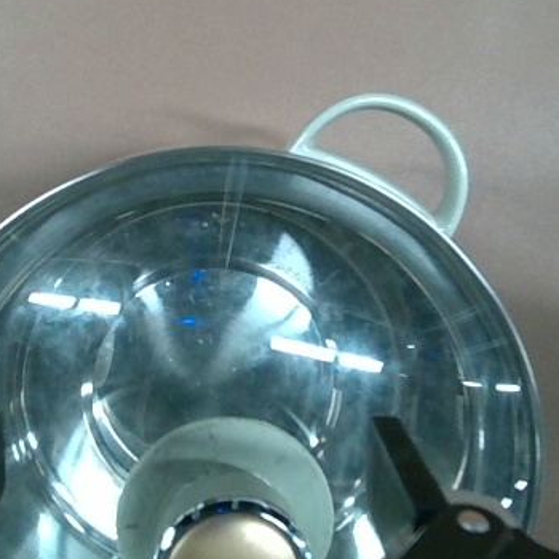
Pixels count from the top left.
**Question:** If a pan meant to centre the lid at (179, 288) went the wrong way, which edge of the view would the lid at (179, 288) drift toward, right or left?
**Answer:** left

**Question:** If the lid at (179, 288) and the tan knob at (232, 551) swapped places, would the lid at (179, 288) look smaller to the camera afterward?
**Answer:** no

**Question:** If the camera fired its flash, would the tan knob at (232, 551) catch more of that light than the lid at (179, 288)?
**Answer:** yes

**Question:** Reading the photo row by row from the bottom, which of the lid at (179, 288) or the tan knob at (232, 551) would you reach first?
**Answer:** the tan knob

